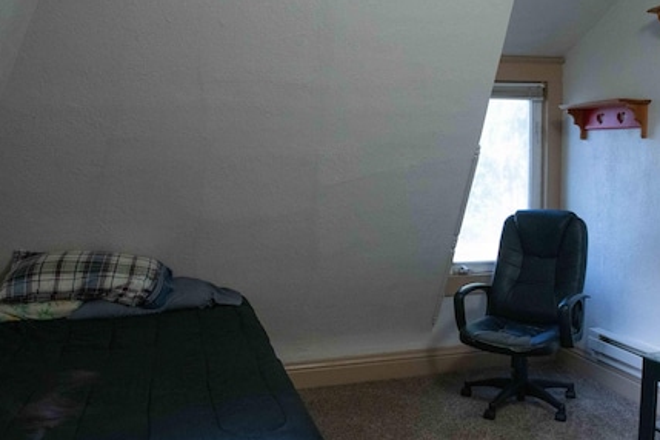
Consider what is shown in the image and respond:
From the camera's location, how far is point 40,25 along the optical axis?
247 centimetres

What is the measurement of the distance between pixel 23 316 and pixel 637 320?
312cm

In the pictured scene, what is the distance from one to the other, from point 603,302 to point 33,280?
3096 millimetres

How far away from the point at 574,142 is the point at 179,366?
289cm

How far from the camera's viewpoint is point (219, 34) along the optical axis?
103 inches

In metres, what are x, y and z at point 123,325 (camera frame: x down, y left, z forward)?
(0.46, 0.89, 2.81)

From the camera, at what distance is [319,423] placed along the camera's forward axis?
11.1 ft

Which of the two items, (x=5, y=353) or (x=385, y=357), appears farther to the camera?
(x=385, y=357)

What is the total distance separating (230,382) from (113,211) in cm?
143

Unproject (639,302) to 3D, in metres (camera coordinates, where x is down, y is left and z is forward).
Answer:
(0.46, -1.71, 3.48)

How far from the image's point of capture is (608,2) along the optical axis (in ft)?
11.7

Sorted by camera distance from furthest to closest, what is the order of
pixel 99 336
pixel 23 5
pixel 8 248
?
1. pixel 8 248
2. pixel 99 336
3. pixel 23 5

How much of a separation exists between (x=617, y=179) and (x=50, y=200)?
3009mm

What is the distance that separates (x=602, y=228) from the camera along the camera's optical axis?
12.5 feet

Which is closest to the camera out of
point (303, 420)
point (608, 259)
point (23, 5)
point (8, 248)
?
point (303, 420)

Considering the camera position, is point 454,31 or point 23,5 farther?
point 454,31

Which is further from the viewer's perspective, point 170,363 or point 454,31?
point 454,31

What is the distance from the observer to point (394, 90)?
9.70ft

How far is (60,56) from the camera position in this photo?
8.47ft

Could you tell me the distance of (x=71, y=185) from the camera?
9.95 ft

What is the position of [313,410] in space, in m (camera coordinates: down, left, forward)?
(1.06, 0.09, 3.56)

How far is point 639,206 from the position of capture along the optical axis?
347 cm

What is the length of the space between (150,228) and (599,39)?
108 inches
